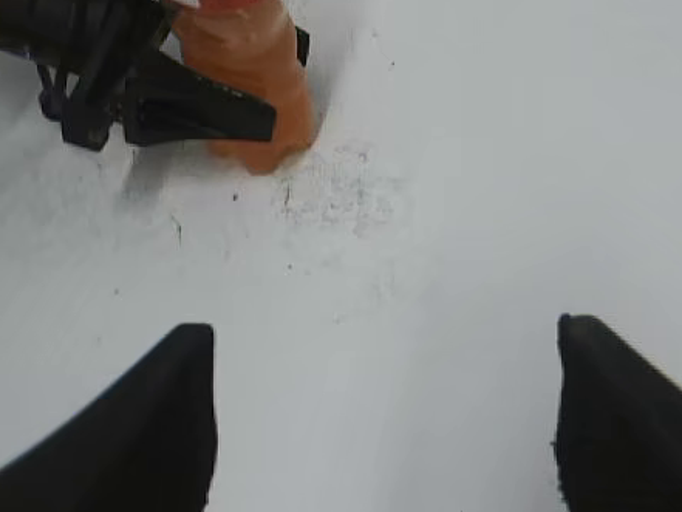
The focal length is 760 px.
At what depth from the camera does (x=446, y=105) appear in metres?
0.444

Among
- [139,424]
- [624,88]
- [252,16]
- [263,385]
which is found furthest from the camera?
[624,88]

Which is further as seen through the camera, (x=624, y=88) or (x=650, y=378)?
(x=624, y=88)

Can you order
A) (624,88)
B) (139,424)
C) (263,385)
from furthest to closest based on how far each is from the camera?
(624,88)
(263,385)
(139,424)

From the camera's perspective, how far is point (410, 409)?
35.1cm

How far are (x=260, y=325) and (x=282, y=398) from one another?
0.131 ft

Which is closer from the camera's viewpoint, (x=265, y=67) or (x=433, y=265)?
(x=265, y=67)

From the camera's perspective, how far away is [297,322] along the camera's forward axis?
1.245 feet

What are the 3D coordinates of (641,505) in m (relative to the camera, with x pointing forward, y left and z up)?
(0.087, -0.034, -0.029)

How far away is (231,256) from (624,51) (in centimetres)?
26.7

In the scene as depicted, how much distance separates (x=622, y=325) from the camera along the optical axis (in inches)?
14.25

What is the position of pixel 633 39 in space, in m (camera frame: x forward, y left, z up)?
(0.456, -0.181, 0.134)

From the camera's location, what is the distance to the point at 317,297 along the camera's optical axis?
38.6 centimetres

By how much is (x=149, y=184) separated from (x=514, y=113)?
212mm

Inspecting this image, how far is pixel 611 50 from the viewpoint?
45.3 centimetres

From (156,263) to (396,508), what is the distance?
0.574 ft

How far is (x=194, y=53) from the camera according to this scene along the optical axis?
1.139ft

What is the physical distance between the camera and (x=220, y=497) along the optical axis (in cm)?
34.0

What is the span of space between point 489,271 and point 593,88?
0.142 meters

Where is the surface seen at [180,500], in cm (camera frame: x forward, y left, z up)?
(10.4, 2.1, -3.2)

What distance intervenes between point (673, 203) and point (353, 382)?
0.195 m

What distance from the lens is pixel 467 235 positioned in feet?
1.301

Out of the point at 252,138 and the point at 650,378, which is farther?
the point at 252,138
